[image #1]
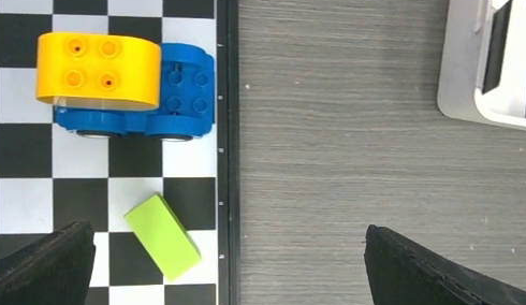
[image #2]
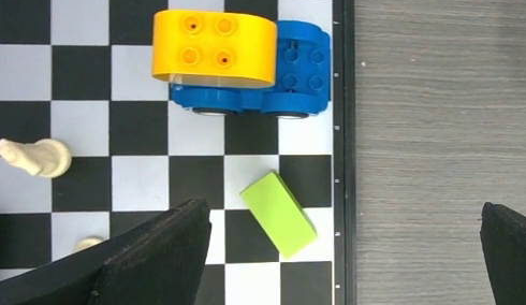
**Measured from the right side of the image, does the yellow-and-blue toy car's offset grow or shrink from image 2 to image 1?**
grow

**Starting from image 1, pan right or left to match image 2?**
left

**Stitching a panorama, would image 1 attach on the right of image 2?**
yes

